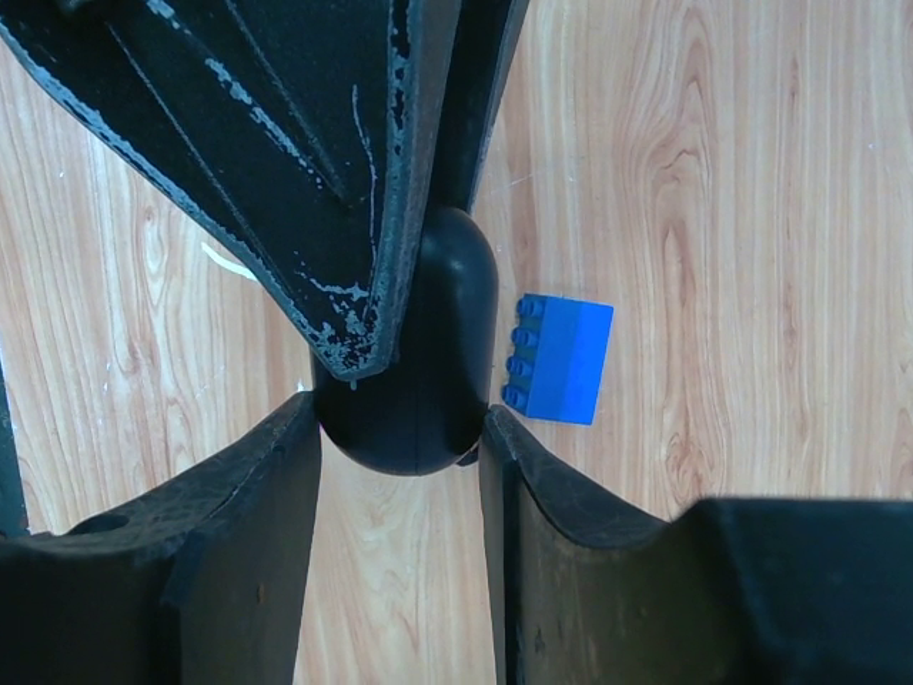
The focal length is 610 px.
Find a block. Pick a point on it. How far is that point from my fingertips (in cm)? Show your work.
Where the fingertips would meet: pixel (400, 413), depth ≈ 14.9 cm
Block: pixel (562, 331), depth ≈ 31.4 cm
Ahead = object depth - fingertip depth = 31.4 - 14.9 = 16.5 cm
Right of the fingertips ≈ 7.7 cm
Down from the fingertips ≈ -2.2 cm
Total distance = √(ahead² + right² + down²) = √(16.5² + 7.7² + (-2.2)²) = 18.3 cm
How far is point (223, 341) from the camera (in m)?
0.31
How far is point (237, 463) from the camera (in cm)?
10.3
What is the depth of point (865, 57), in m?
0.37
